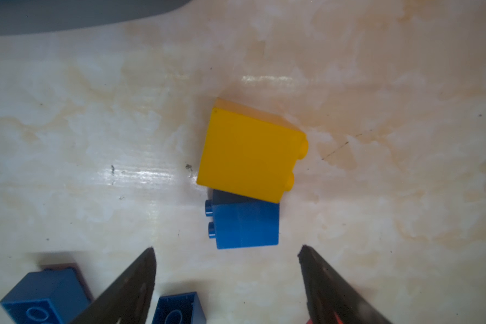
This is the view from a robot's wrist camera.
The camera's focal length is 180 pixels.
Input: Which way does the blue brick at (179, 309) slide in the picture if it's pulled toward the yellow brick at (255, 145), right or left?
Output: Right
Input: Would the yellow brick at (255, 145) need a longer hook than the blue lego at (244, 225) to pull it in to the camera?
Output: No
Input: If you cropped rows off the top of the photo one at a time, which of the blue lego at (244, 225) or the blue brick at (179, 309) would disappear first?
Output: The blue lego
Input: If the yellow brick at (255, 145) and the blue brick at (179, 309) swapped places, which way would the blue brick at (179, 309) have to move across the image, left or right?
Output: Right
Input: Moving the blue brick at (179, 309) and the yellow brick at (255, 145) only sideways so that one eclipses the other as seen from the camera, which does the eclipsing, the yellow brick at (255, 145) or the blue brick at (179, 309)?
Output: The yellow brick
